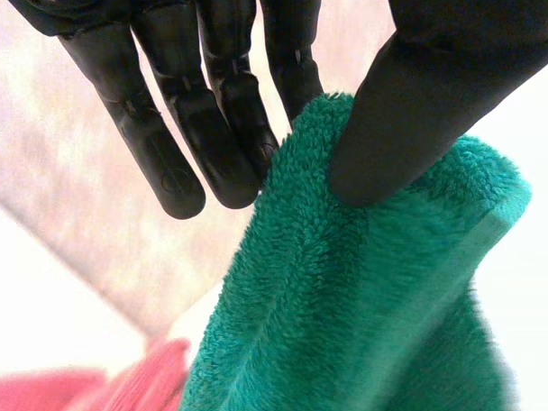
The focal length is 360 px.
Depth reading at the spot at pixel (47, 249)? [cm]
~57.6 cm

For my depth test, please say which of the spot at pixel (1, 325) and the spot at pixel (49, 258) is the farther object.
The spot at pixel (49, 258)

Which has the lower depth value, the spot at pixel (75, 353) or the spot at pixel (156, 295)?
The spot at pixel (75, 353)

